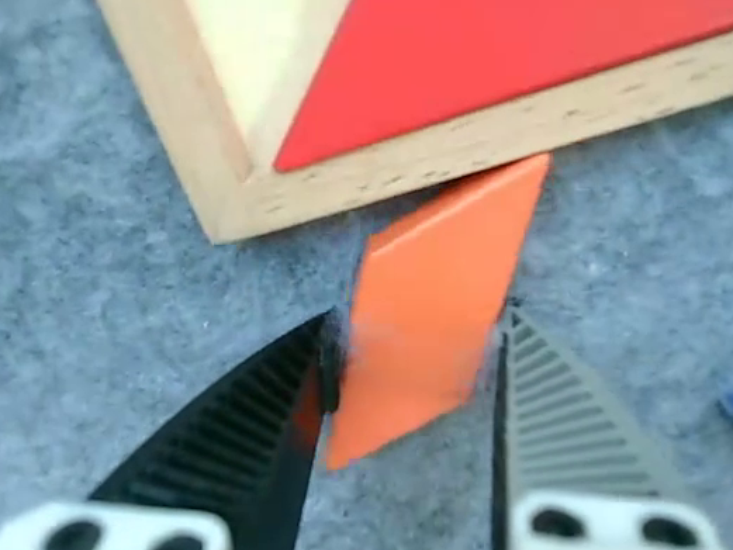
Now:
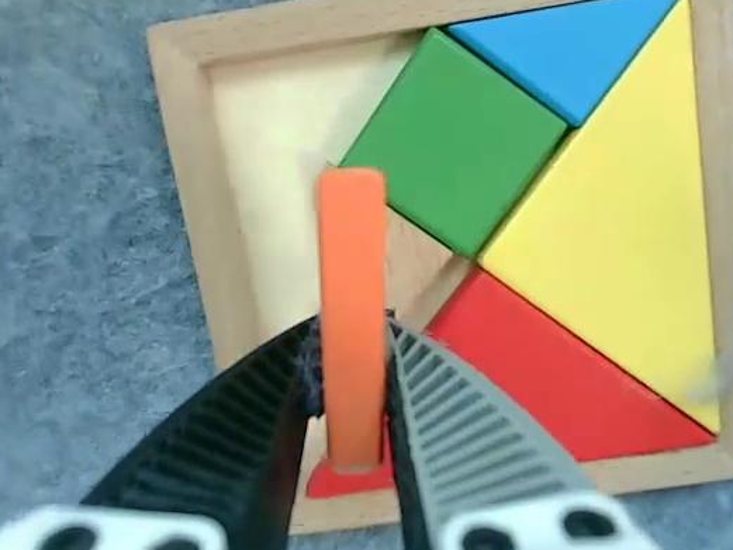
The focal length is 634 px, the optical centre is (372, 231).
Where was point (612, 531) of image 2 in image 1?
on the gripper
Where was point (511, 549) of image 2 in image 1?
on the gripper
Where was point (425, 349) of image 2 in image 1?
on the gripper
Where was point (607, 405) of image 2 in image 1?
out of view
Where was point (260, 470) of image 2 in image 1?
on the gripper
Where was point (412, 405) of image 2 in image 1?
on the gripper
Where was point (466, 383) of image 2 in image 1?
on the gripper
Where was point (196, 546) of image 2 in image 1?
on the gripper
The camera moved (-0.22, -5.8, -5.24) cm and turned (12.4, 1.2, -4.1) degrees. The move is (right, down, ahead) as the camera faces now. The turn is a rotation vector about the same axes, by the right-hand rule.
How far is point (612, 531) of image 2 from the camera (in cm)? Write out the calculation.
In image 1: it moves with the camera, so can't triangulate
Estimated depth: about 7.4 cm
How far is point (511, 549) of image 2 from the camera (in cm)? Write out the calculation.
In image 1: it moves with the camera, so can't triangulate
Estimated depth: about 7.3 cm
